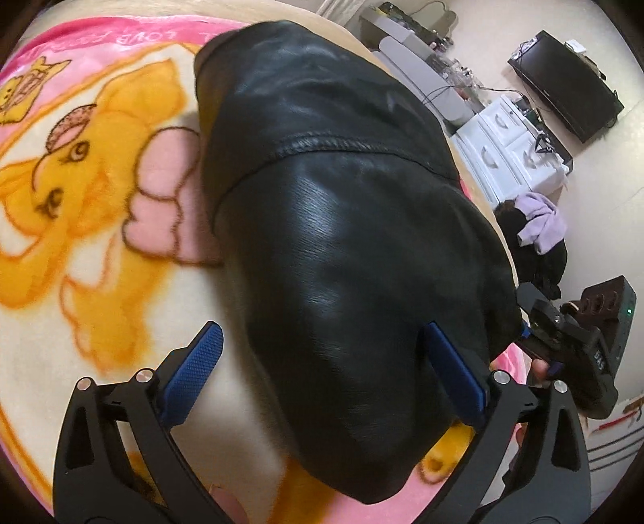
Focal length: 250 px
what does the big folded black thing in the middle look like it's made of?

it looks like it's made of leather or faux leather.

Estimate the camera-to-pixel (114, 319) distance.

Around 4.0 in.

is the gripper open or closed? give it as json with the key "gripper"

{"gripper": "open"}

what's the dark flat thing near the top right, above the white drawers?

a monitor or tv screen

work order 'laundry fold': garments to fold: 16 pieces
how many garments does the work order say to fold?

16 pieces

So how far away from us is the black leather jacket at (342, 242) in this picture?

I'd say 3.5 in.

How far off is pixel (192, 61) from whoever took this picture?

It's 8.8 in away.

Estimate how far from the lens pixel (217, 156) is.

It's 4.2 in away.

